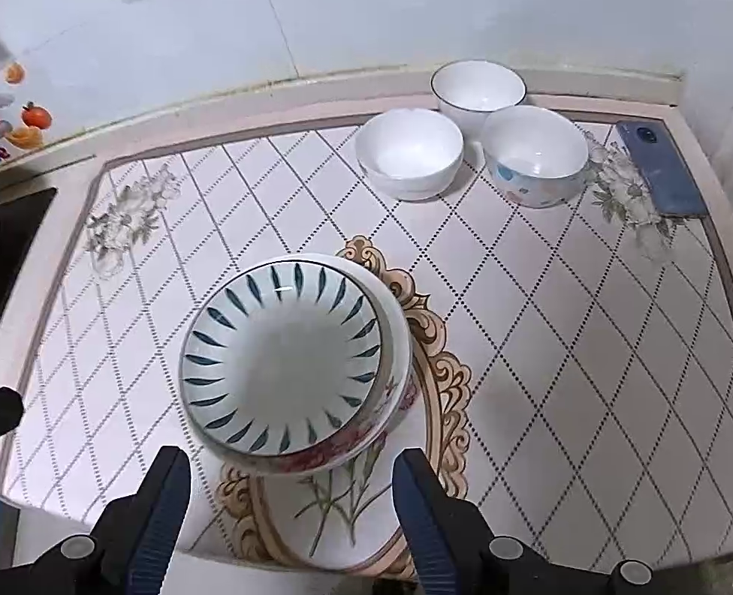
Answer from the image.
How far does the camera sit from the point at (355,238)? Around 48.8 centimeters.
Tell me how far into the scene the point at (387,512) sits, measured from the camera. It's about 34.7 centimeters away.
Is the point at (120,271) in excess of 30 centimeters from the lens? yes
